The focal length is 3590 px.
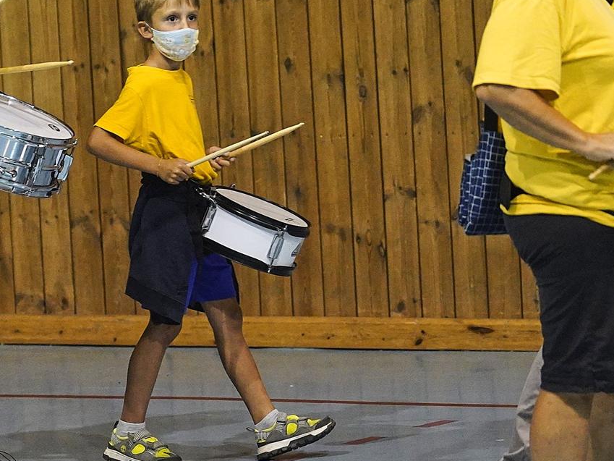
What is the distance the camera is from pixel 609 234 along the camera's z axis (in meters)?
7.70

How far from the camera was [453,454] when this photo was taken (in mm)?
10957

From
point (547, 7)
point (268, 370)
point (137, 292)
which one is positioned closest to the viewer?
point (547, 7)

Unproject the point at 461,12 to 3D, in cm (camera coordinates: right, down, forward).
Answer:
(65, -92, 1519)

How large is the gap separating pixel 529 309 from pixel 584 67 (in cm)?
745

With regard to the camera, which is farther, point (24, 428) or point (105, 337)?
point (105, 337)

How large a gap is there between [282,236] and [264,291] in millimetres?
4984

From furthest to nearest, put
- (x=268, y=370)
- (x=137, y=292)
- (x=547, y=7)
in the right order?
(x=268, y=370) > (x=137, y=292) > (x=547, y=7)

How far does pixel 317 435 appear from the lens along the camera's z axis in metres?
10.9

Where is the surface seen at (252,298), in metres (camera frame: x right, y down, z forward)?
(-0.24, 0.30, 15.98)

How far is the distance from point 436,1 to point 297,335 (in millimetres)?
1616

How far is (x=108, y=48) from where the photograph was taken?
16.2m

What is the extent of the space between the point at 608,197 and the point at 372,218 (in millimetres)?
7901

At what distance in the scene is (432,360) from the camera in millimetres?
14821

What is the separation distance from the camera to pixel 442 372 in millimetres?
14165

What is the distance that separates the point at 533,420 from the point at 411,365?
688 cm

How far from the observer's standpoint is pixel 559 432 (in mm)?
7662

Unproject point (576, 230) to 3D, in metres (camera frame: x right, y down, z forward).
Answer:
(0.57, 0.00, 7.66)

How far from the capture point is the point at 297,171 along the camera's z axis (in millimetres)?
15794

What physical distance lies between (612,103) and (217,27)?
824 centimetres

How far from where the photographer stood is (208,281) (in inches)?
442

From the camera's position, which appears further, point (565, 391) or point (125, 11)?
point (125, 11)

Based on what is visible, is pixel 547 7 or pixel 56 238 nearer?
pixel 547 7
